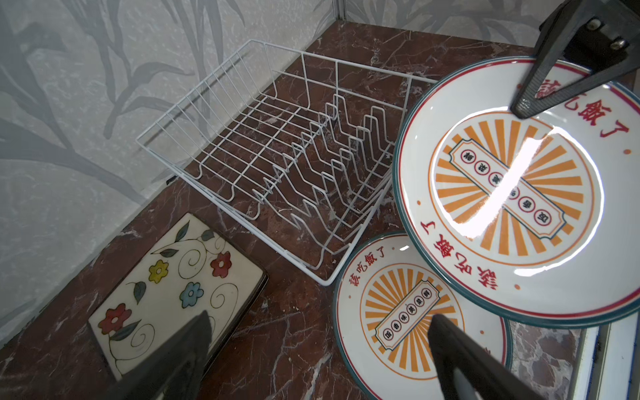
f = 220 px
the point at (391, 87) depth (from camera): 533 millimeters
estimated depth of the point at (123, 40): 399 millimeters
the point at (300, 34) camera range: 705 millimeters
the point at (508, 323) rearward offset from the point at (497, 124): 51 millimeters
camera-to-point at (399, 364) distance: 268 millimeters
